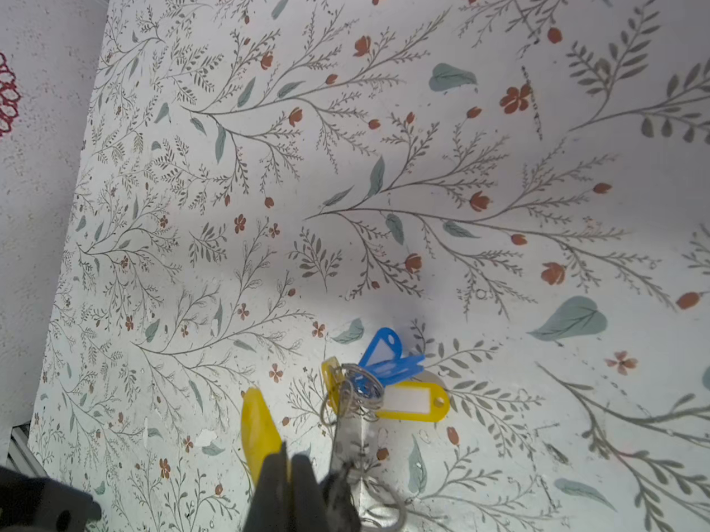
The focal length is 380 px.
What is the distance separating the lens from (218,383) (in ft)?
1.106

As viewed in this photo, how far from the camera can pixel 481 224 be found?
248 millimetres

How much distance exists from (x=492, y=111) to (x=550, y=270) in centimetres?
9.8

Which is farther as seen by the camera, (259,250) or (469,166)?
(259,250)

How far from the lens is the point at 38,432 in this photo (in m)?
0.504

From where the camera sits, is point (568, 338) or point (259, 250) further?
point (259, 250)

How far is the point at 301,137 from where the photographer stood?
322 millimetres

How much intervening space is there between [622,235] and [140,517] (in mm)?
476

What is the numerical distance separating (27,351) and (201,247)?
1.533 ft

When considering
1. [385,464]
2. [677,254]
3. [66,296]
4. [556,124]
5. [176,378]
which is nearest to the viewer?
[677,254]

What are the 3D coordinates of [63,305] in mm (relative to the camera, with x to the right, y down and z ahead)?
(-449, 58, 507)

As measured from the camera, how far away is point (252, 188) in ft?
1.128

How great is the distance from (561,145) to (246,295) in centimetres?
25.3

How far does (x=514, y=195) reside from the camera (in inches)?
9.51

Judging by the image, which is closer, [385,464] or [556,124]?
[556,124]

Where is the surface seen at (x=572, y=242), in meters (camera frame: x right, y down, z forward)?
(0.113, -0.012, 0.226)

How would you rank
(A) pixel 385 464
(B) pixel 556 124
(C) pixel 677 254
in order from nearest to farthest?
(C) pixel 677 254 → (B) pixel 556 124 → (A) pixel 385 464

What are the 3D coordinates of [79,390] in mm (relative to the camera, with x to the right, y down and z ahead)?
(-381, 161, 458)

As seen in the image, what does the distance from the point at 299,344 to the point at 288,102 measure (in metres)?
0.202

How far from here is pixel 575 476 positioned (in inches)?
8.43

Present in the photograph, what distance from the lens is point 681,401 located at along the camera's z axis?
0.201m

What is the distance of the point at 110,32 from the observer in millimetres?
528

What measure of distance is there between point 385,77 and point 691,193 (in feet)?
0.615
